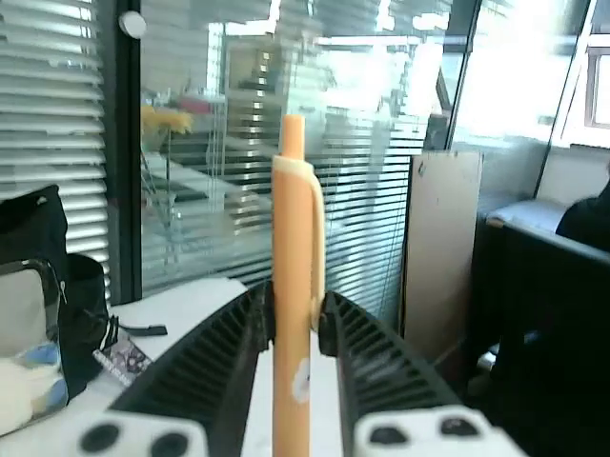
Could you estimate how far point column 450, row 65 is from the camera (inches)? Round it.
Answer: roughly 49in
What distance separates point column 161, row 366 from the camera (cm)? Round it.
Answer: roughly 10cm
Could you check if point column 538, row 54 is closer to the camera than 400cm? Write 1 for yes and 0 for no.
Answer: 1
